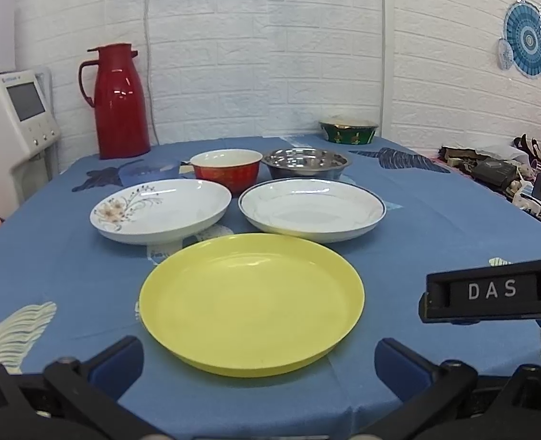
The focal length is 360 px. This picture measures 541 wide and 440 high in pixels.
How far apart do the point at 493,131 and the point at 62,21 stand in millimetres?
1458

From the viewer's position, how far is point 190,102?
0.920 metres

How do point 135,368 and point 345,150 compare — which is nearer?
point 135,368

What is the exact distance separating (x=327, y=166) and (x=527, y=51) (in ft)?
3.859

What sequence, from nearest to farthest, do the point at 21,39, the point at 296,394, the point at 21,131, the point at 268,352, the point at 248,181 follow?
the point at 296,394 → the point at 268,352 → the point at 248,181 → the point at 21,131 → the point at 21,39

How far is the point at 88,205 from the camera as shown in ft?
1.694

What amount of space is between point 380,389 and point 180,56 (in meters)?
0.913

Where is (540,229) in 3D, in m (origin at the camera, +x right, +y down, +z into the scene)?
(0.413, 0.003, 0.432)

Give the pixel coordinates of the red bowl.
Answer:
(226, 169)

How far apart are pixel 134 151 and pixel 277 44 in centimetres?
47.5

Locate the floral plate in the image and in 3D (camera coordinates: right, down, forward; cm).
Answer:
(161,209), at (-14.8, -1.5, 47.2)

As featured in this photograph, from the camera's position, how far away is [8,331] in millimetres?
243

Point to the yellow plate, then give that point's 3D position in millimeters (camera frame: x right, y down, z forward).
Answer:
[252,302], at (-15, 68, 292)

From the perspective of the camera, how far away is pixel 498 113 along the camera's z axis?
109.5cm

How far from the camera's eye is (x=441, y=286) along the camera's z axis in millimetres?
129

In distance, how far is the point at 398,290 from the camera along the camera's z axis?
1.007 feet

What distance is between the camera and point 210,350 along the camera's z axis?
239 mm

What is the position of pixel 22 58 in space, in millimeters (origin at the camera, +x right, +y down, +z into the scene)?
(-690, -478, 750)

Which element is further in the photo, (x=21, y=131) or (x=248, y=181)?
(x=21, y=131)

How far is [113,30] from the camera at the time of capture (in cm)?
79.4
